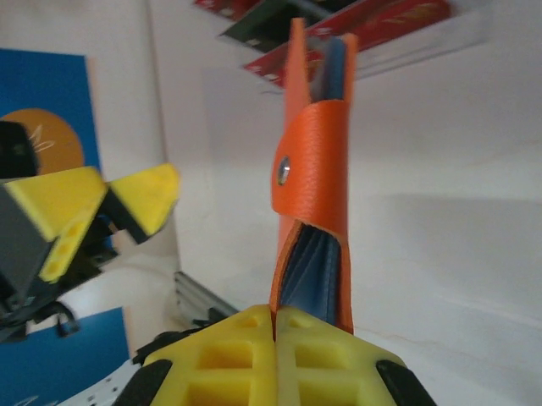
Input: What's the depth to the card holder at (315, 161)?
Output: 8.7 centimeters
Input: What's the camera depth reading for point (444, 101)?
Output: 21.6 centimeters
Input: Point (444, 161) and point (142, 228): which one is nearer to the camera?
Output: Point (444, 161)
